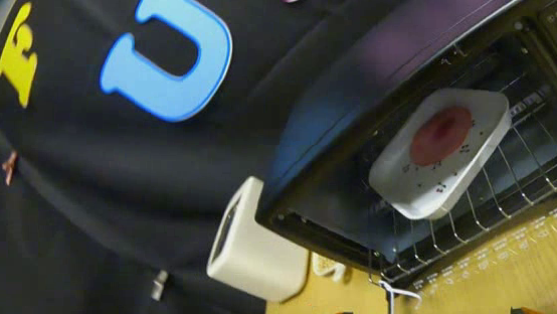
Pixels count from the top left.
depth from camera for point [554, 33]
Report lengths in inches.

5.1in.

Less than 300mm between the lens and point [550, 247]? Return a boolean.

True

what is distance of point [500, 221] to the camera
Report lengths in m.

The camera is 0.211m from point [500, 221].

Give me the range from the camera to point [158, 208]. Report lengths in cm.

Its depth is about 88.2cm.

